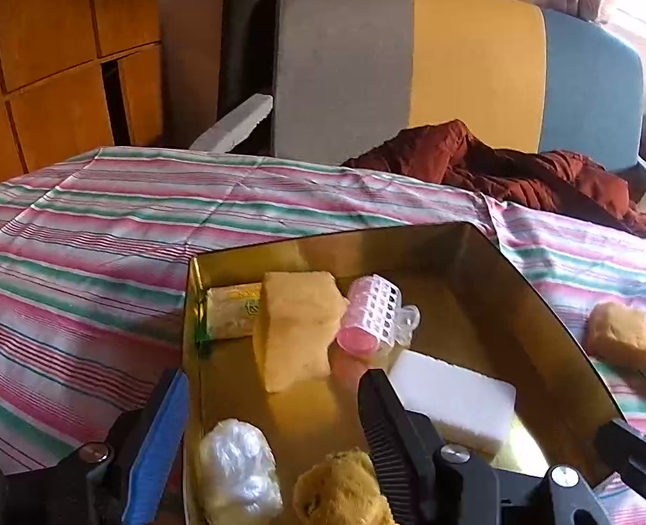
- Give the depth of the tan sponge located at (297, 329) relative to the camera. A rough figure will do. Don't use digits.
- twenty-six centimetres
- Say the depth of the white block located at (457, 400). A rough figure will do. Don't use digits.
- twenty-five centimetres
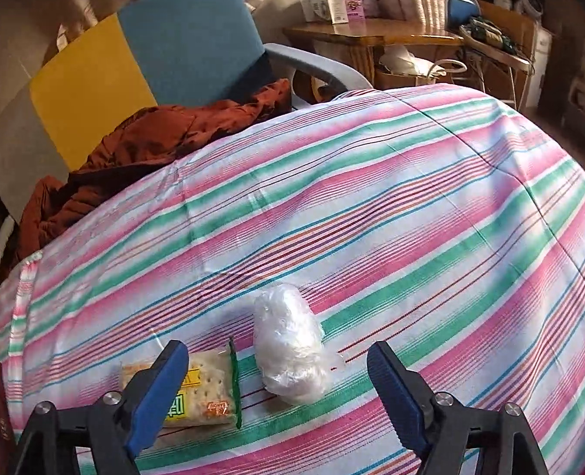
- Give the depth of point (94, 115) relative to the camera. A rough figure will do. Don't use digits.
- sixty-one centimetres
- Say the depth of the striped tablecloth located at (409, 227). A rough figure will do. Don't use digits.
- twenty-one centimetres
